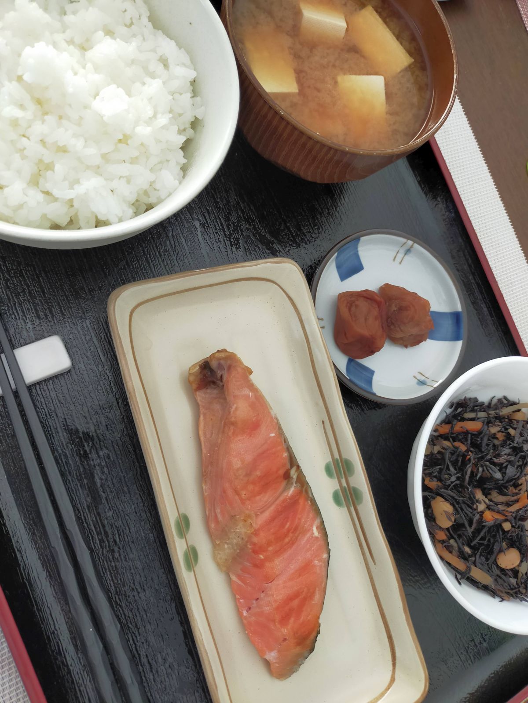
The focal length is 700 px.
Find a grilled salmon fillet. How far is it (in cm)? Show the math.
Pixel: (259, 515)
Endpoints: (217, 352), (295, 670)
Size in the image = √((295 - 217)² + (670 - 352)²) = 327 px
Physical size ≈ 15.1 cm
Depth = focal length × physical size / size in the image = 700 × 15.1 / 327 = 32.3 cm
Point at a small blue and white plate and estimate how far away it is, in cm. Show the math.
Pixel: (412, 276)
Endpoints: (362, 232), (424, 399)
Size in the image = √((424 - 362)² + (399 - 232)²) = 178 px
Physical size ≈ 9.3 cm
Depth = focal length × physical size / size in the image = 700 × 9.3 / 178 = 36.6 cm
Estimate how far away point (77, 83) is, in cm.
27.1
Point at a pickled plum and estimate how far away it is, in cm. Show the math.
Pixel: (360, 323)
Endpoints: (360, 358), (361, 290)
Size in the image = √((361 - 360)² + (358 - 290)²) = 68 px
Physical size ≈ 3.3 cm
Depth = focal length × physical size / size in the image = 700 × 3.3 / 68 = 34.0 cm
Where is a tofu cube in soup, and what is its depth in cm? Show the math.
Pixel: (377, 43)
Endpoints: (354, 13), (400, 70)
Size in the image = √((400 - 354)² + (70 - 13)²) = 73 px
Physical size ≈ 3.5 cm
Depth = focal length × physical size / size in the image = 700 × 3.5 / 73 = 33.6 cm
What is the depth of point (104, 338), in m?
0.322
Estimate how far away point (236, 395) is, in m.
0.323
